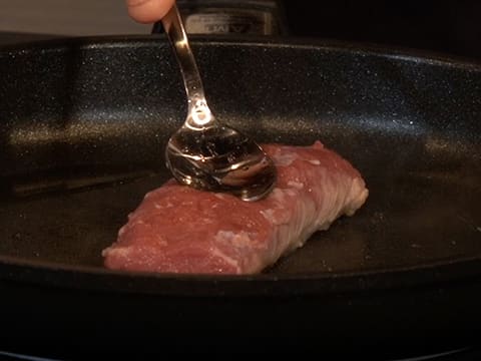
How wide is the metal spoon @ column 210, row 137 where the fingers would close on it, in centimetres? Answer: 3.4
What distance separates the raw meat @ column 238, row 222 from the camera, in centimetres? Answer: 67.5
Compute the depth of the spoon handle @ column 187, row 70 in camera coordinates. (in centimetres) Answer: 75.1
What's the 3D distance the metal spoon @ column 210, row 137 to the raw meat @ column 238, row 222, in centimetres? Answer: 7.6
